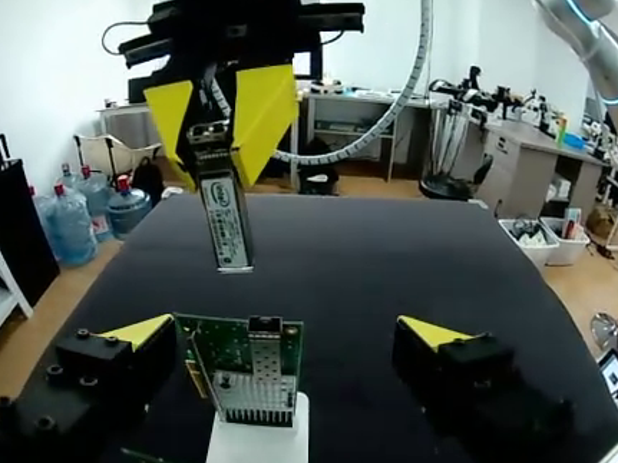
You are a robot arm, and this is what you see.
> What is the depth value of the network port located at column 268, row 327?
13 centimetres
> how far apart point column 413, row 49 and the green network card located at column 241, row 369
303 centimetres
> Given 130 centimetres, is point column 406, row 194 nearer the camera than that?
no
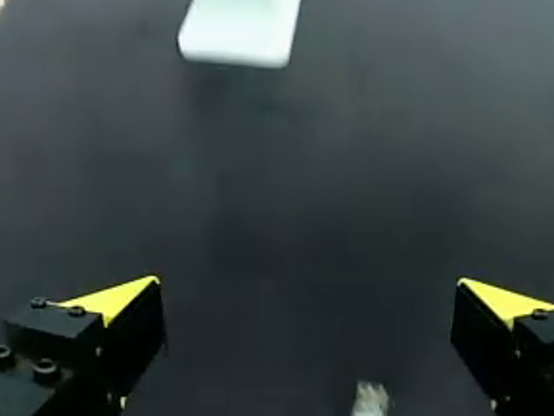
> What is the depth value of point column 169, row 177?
24 centimetres
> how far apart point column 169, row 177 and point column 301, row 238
9 centimetres
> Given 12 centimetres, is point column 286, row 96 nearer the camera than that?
no
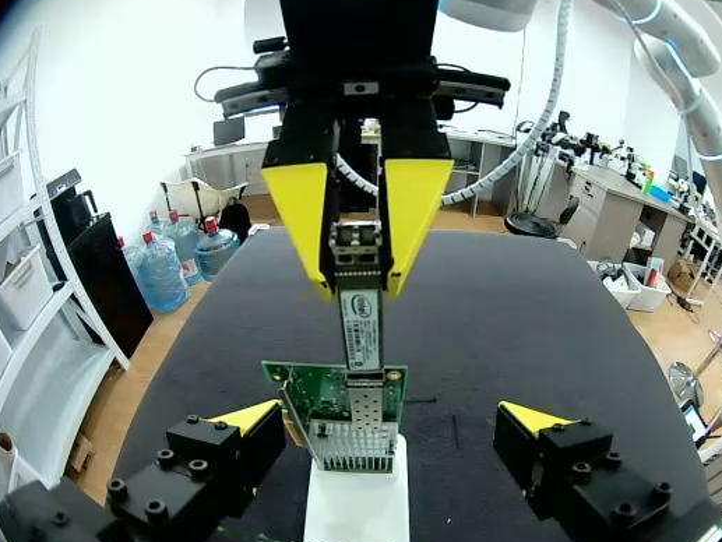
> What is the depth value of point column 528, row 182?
208 centimetres
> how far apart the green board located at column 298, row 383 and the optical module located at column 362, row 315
5 centimetres
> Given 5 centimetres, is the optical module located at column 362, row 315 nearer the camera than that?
no
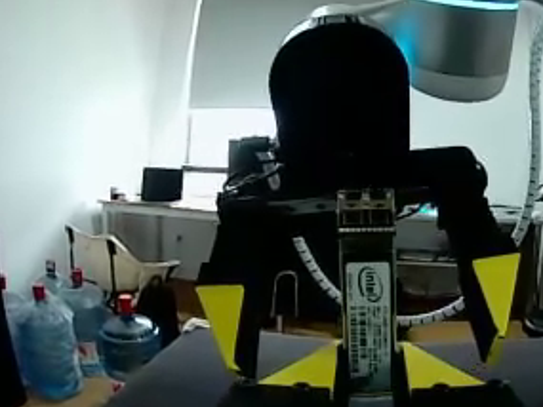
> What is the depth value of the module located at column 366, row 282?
10 centimetres
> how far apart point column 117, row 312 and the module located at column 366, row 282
194 centimetres
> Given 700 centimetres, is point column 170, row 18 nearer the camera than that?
yes
